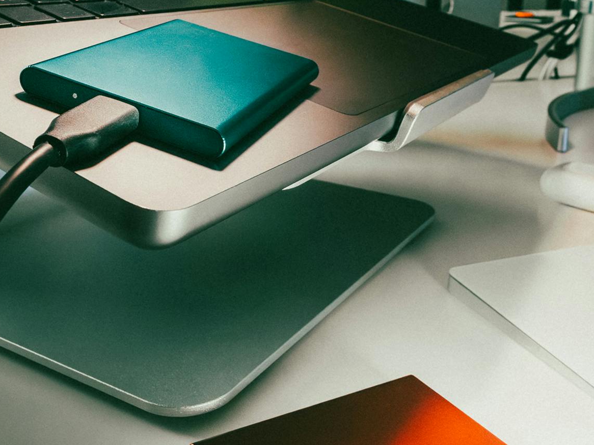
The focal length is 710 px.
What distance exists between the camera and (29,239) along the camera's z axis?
36cm

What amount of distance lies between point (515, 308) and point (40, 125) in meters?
0.22

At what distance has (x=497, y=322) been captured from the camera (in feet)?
1.09

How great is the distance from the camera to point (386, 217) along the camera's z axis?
42 centimetres

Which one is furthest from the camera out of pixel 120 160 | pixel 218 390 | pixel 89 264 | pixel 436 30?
pixel 436 30

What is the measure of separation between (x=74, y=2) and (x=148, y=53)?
0.35ft

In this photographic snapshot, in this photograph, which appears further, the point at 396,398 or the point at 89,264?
the point at 89,264

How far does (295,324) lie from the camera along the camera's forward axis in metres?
0.30

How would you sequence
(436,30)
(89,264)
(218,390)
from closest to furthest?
(218,390), (89,264), (436,30)

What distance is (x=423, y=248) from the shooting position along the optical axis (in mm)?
401

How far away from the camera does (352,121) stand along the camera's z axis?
0.27 m

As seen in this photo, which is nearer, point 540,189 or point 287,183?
point 287,183

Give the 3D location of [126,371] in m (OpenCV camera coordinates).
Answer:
(-0.06, 0.05, 0.27)

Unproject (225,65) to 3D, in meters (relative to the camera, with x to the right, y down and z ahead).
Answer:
(-0.03, -0.06, 0.25)

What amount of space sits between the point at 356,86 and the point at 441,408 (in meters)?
0.14

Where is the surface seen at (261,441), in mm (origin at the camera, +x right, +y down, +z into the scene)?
(-12, 68, 235)

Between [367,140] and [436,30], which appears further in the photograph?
[436,30]

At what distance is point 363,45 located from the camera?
378 millimetres

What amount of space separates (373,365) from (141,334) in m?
0.09

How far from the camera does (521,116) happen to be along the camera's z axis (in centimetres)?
70

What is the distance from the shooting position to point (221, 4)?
0.39 m

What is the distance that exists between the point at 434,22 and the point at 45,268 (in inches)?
11.1

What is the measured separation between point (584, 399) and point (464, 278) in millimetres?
84
